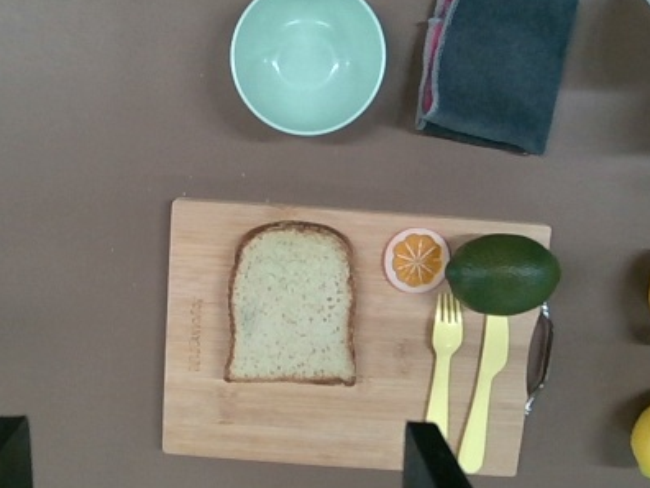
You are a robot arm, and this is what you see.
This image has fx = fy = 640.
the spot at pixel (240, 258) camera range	55.7 centimeters
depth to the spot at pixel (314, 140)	55.5 centimeters
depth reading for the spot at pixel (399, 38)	54.2 centimeters
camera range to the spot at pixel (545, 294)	52.4 centimeters
